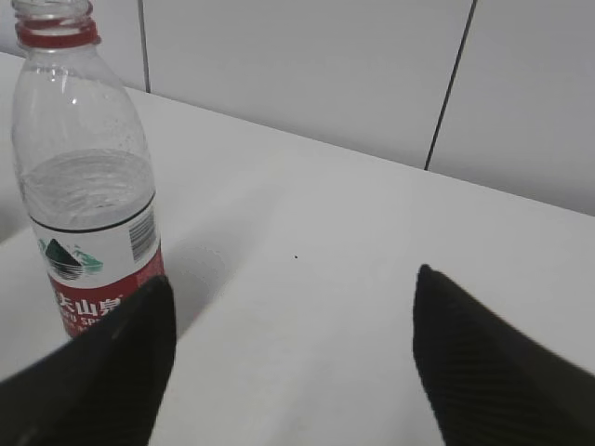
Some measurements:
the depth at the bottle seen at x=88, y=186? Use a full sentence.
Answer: Relative to the camera, the bottle seen at x=88, y=186 sits at a depth of 21.9 cm.
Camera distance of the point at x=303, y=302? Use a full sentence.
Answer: The distance from the camera to the point at x=303, y=302 is 36.2 cm.
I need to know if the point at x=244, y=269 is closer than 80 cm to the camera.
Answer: Yes.
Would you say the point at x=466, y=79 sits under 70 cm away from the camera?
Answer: Yes.
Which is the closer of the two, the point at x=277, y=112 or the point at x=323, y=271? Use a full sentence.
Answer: From the camera's viewpoint, the closer of the point at x=277, y=112 and the point at x=323, y=271 is the point at x=323, y=271.
